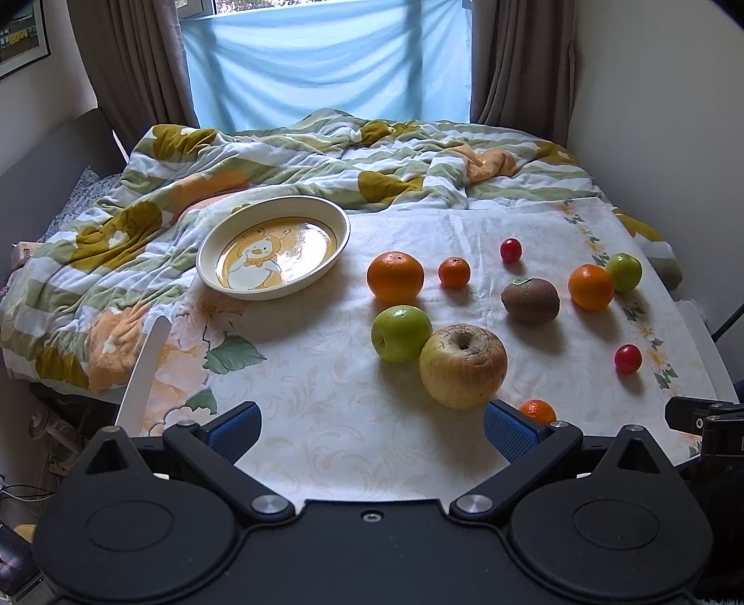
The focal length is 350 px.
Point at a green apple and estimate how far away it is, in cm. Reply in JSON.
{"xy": [401, 333], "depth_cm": 28.8}
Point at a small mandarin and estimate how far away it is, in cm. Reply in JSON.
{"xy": [453, 271], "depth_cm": 36.1}
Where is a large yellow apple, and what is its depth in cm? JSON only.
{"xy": [462, 366], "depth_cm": 24.5}
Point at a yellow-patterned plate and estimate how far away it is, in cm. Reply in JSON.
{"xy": [275, 253], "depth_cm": 42.1}
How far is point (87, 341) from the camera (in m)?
0.609
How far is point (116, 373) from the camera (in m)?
0.580
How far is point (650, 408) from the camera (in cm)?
25.9
